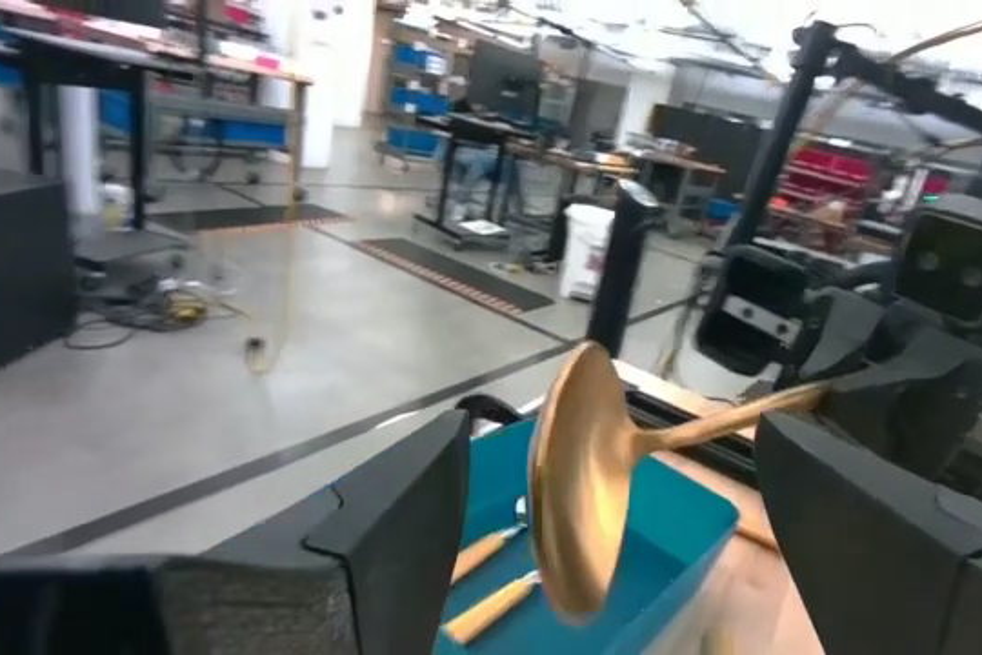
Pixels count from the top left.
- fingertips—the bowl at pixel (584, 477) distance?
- 0.4 in.
